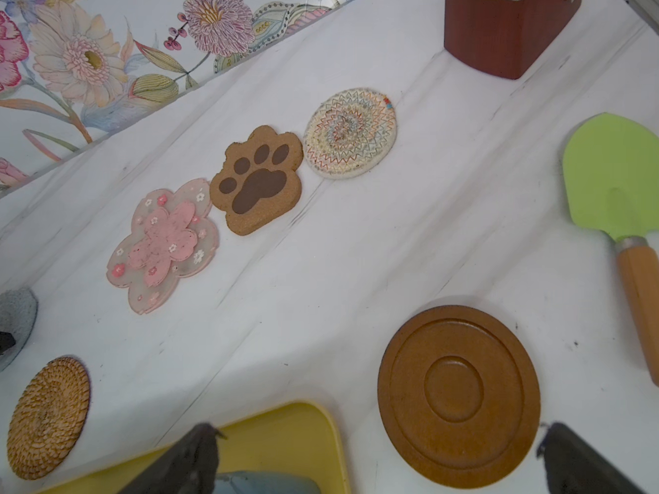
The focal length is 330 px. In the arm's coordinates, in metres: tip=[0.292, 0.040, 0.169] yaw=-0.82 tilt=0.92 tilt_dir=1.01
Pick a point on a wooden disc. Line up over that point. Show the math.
Wooden disc: at (459, 385)
Spot straight below the gripper: (442, 421)
Gap right in the image ≈ 0.013 m
Gap up in the image ≈ 0.022 m
Image right, in the arm's axes = (cos(yaw), sin(yaw)) = (cos(-0.82), sin(-0.82)) = (0.682, -0.731)
Image up, in the arm's axes = (-sin(yaw), cos(yaw)) = (0.731, 0.682)
Move = gap right × image right + gap up × image up = 0.013 × (0.682, -0.731) + 0.022 × (0.731, 0.682) = (0.025, 0.006) m
Target = tip + move = (0.292, 0.040) + (0.025, 0.006) = (0.317, 0.046) m
Length of the move = √(0.025² + 0.006²) = 0.026 m
Lined up before moving (within 0.02 m)? 0.026 ≥ 0.02, so no
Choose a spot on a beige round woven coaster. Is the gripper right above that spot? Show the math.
Beige round woven coaster: at (51, 410)
Spot straight below the gripper: (442, 421)
Gap right in the image ≈ -0.404 m
Gap up in the image ≈ 0.008 m
Image right, in the arm's axes = (cos(yaw), sin(yaw)) = (cos(-0.82), sin(-0.82)) = (0.682, -0.731)
Image up, in the arm's axes = (-sin(yaw), cos(yaw)) = (0.731, 0.682)
Move = gap right × image right + gap up × image up = -0.404 × (0.682, -0.731) + 0.008 × (0.731, 0.682) = (-0.270, 0.301) m
Target = tip + move = (0.292, 0.040) + (-0.270, 0.301) = (0.022, 0.341) m
Length of the move = √((-0.270)² + 0.301²) = 0.404 m
Lined up (within 0.02 m)? 0.404 ≥ 0.02, so no
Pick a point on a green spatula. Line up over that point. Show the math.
Green spatula: at (623, 192)
Spot straight below the gripper: (442, 421)
Gap right in the image ≈ 0.145 m
Gap up in the image ≈ 0.144 m
Image right, in the arm's axes = (cos(yaw), sin(yaw)) = (cos(-0.82), sin(-0.82)) = (0.682, -0.731)
Image up, in the arm's axes = (-sin(yaw), cos(yaw)) = (0.731, 0.682)
Move = gap right × image right + gap up × image up = 0.145 × (0.682, -0.731) + 0.144 × (0.731, 0.682) = (0.204, -0.008) m
Target = tip + move = (0.292, 0.040) + (0.204, -0.008) = (0.496, 0.032) m
Length of the move = √(0.204² + (-0.008)²) = 0.204 m
Lined up before moving (within 0.02 m)? 0.204 ≥ 0.02, so no
